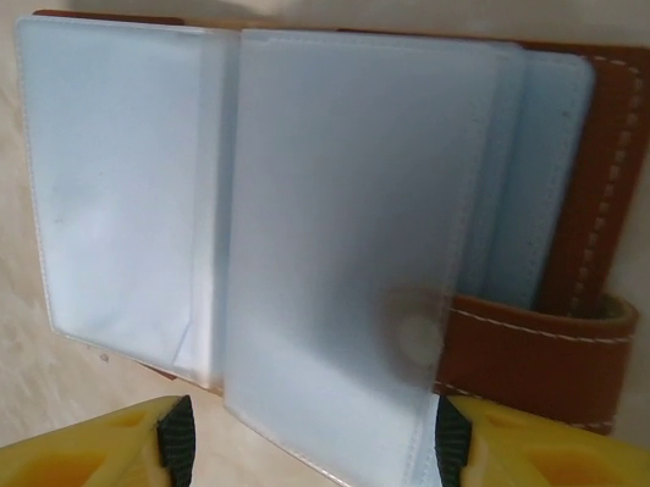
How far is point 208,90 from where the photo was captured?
10.8 centimetres

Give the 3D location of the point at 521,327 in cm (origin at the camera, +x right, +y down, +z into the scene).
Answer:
(3.3, 1.4, 8.1)

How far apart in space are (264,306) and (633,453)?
0.07m

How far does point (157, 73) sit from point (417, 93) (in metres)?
0.06

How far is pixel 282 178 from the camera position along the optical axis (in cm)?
10.3

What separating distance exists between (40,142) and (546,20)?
0.414ft

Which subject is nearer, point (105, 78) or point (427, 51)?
point (427, 51)

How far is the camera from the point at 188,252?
12.3 centimetres

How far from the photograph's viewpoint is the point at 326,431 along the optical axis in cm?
11.1

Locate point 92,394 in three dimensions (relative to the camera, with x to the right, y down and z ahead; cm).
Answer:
(-9.3, 6.1, 18.9)

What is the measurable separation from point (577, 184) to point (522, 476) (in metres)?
0.05

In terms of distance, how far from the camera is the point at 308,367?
110 millimetres

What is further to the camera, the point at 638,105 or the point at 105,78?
the point at 105,78

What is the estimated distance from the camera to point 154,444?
74mm

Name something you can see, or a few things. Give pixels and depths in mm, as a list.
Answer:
- card holder (605, 184): 80 mm

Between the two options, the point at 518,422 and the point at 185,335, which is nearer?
the point at 518,422

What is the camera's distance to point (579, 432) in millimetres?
74

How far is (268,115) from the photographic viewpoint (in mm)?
101
